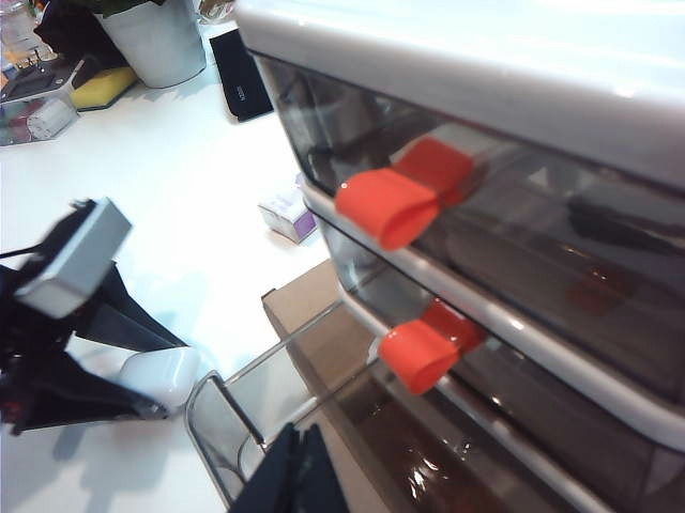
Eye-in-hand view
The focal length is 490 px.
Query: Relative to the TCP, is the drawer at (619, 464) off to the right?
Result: Yes.
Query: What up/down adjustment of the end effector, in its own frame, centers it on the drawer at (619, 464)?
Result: 1.0 cm down.
